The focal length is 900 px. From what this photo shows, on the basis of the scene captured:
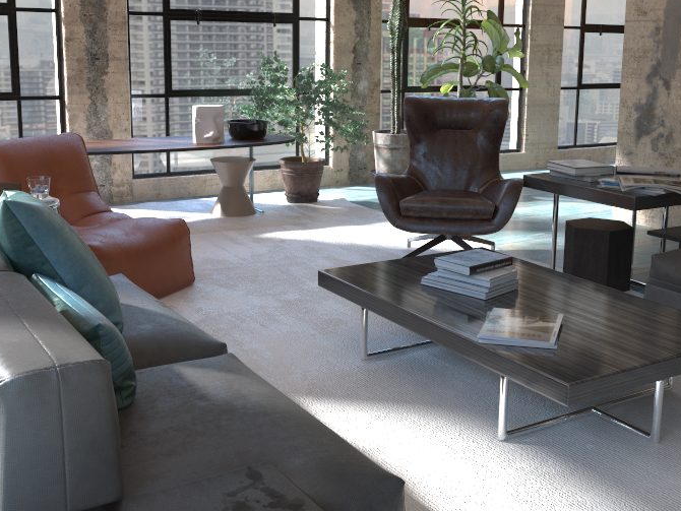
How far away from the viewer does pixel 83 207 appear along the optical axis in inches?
186

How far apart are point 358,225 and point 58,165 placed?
222 cm

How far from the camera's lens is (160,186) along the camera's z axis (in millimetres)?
7177

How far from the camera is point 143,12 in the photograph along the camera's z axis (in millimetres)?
6870

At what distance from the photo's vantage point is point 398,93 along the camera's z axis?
7.59 meters

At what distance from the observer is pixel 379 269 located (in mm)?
3867

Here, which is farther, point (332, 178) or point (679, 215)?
point (332, 178)

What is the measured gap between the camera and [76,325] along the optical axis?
2.30 meters

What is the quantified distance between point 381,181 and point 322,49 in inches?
123

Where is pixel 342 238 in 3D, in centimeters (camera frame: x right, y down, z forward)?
(1, -11, 584)

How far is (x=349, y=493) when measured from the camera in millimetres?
1932

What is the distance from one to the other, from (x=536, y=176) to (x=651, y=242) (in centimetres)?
146

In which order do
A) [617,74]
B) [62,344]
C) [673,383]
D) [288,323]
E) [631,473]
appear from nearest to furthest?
[62,344] < [631,473] < [673,383] < [288,323] < [617,74]

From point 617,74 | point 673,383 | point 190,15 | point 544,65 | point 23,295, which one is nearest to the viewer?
point 23,295

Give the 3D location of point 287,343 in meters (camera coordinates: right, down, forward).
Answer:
(-0.22, 0.37, 3.86)

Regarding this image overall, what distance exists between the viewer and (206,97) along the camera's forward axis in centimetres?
728

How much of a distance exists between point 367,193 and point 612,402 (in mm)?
4553

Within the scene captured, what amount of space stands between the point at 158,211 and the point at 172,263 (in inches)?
86.3

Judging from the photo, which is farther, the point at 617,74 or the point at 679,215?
the point at 617,74

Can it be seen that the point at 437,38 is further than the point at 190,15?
Yes

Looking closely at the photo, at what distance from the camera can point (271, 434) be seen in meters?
2.14

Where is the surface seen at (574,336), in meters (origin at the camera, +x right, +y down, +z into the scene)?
(0.79, 0.27, 3.02)

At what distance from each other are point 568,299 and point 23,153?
2.74m
